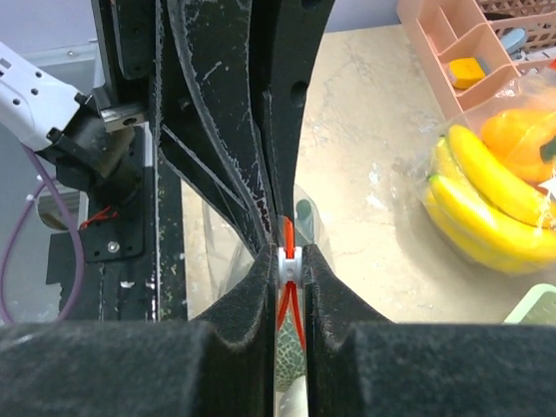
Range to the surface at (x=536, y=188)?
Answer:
0.376 meters.
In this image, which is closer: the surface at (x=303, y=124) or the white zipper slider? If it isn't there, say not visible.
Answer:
The white zipper slider.
